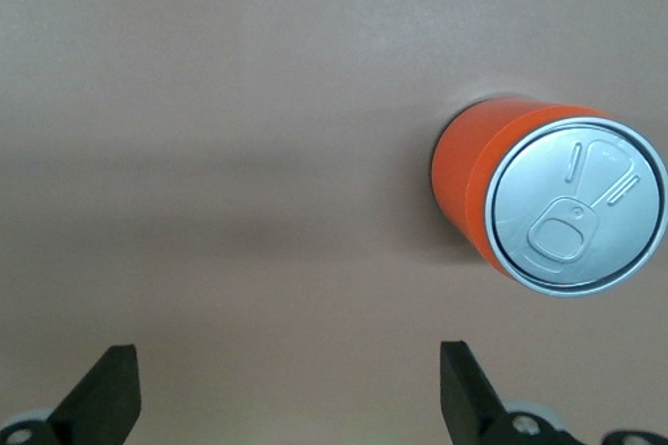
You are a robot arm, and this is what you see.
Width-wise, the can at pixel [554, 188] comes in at 6.4 inches.
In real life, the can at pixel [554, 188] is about 9.7 inches long.
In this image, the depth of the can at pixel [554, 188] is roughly 17.4 inches.
